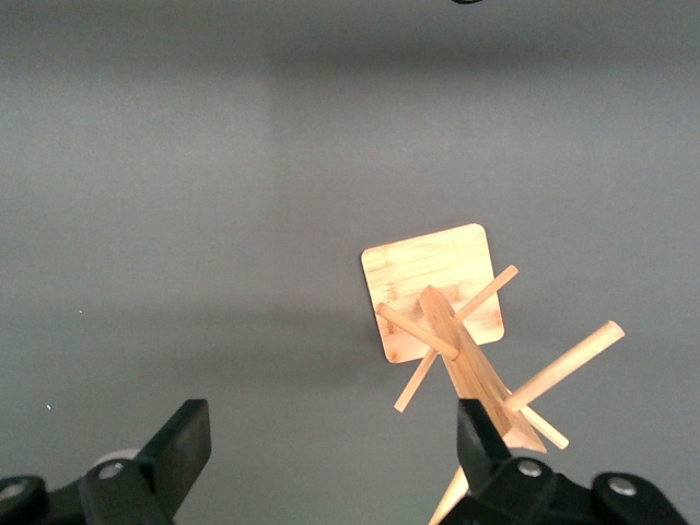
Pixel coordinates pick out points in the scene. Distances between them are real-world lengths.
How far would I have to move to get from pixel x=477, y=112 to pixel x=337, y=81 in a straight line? 178mm
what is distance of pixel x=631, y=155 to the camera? 527mm
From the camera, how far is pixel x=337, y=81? 522mm
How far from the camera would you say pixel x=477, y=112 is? 523mm
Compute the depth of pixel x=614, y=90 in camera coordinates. 515mm
